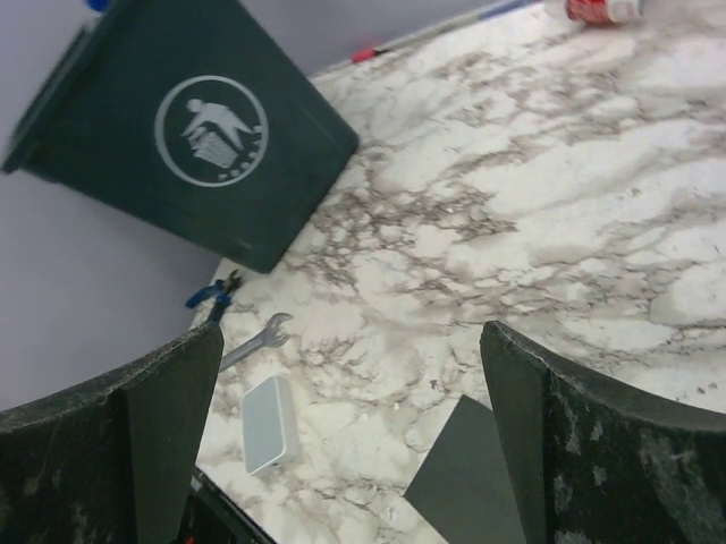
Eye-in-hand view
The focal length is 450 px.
For this image, is the spot at (484, 461) less than 17 cm away from the camera?
a. Yes b. No
b.

Compute the depth of the spot at (280, 409) in camera coordinates.
a. 88.2 cm b. 51.2 cm
b.

Based on this photo, what's the distance between the spot at (110, 158) and the spot at (446, 111)?
a. 74.0 cm b. 40.6 cm c. 22.3 cm d. 12.2 cm
b.

How far away from the viewer does the spot at (169, 193) sit?
a. 29.6 cm b. 53.4 cm c. 173.7 cm d. 96.3 cm
b.

Report the point-to-point distance between the spot at (123, 303) and the spot at (484, 461).
a. 122.0 cm b. 64.3 cm c. 33.8 cm
b.

From the viewpoint of this shot, is the spot at (110, 158) under 60 cm away?
a. Yes b. No
a.

